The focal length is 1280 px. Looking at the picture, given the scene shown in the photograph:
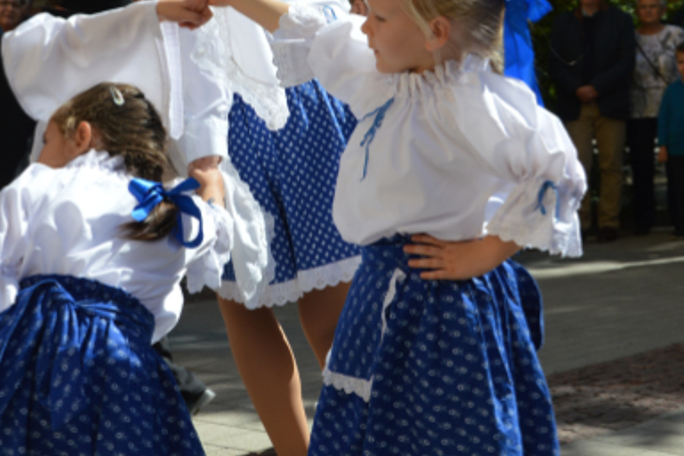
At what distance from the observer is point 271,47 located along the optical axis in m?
3.58

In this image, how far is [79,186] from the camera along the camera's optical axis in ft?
9.65

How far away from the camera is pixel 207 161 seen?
3.61 metres

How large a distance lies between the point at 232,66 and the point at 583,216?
8.68 meters

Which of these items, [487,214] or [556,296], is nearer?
[487,214]

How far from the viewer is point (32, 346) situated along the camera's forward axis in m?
2.85

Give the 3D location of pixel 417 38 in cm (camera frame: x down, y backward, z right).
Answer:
(-43, -291, 17)

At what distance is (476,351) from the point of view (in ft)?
9.41

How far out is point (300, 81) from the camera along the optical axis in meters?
3.41

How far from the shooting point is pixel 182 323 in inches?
334

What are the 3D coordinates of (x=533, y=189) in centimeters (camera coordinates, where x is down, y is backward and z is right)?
(-8, -276, 41)

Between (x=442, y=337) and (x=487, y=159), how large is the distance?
41 cm

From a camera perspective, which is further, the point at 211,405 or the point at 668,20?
the point at 668,20

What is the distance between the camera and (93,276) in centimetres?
292

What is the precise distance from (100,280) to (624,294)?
6481 mm

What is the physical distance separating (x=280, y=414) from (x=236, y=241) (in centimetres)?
65

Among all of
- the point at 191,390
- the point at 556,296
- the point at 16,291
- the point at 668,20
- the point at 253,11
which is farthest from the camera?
the point at 668,20

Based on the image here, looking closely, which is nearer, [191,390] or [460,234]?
[460,234]

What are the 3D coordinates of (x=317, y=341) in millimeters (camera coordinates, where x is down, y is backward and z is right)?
(368, -4186, -79)

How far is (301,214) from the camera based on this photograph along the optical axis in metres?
3.99

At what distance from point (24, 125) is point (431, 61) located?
1.36 m

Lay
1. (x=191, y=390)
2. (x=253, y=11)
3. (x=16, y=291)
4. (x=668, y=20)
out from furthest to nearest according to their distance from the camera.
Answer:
(x=668, y=20) → (x=191, y=390) → (x=253, y=11) → (x=16, y=291)

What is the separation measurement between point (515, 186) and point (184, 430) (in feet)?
3.05
